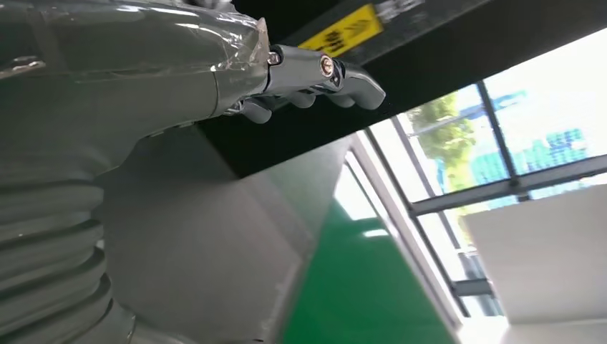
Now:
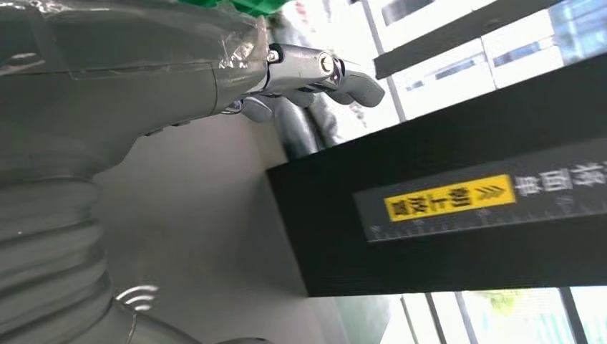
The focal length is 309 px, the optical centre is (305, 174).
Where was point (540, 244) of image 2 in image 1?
[407, 66]
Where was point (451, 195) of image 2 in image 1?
[327, 41]
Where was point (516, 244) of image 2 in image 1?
[389, 73]
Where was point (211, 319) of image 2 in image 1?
[136, 214]
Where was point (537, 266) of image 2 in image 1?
[409, 88]
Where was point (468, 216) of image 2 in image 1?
[346, 58]
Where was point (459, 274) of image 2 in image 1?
[352, 116]
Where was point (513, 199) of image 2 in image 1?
[379, 29]
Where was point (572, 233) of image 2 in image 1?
[430, 48]
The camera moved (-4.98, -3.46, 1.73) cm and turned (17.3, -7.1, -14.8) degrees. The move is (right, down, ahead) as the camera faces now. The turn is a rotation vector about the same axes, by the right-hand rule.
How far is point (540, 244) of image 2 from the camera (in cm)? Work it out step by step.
In image 1: (407, 66)
Lens distortion: small
Corrected for the turn = (407, 66) rotated by (-17.3, 7.1, 14.8) degrees = (458, 194)
Disparity in x = 458 - 540 = -82 px
Pixels from centre = 458 - 305 = 153 px
Depth = (focal length * move right - pixels from centre * move ahead) / disparity = (309 * (-4.98) - 153 * 1.73) / (-82) = (-1538.82 - 264.69) / (-82) = -1803.51 / (-82) = 22.0 cm
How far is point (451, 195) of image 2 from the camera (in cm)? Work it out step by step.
In image 1: (327, 41)
Lens distortion: small
Corrected for the turn = (327, 41) rotated by (-17.3, 7.1, 14.8) degrees = (383, 153)
Disparity in x = 383 - 451 = -68 px
Pixels from centre = 383 - 305 = 78 px
Depth = (focal length * move right - pixels from centre * move ahead) / disparity = (309 * (-4.98) - 78 * 1.73) / (-68) = (-1538.82 - 134.94) / (-68) = -1673.76 / (-68) = 24.6 cm
